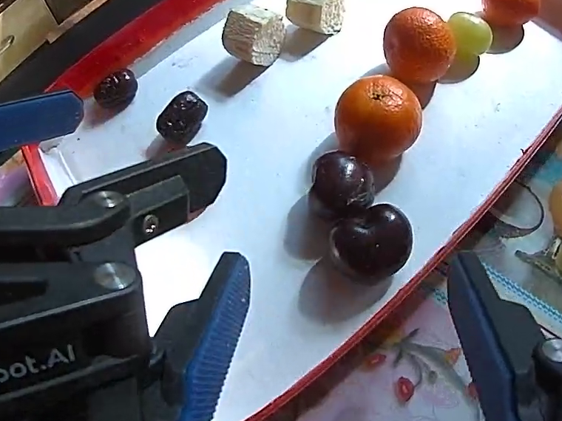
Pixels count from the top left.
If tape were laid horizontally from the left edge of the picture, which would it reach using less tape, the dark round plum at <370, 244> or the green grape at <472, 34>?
the dark round plum

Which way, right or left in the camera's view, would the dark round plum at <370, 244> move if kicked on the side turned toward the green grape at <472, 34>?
left

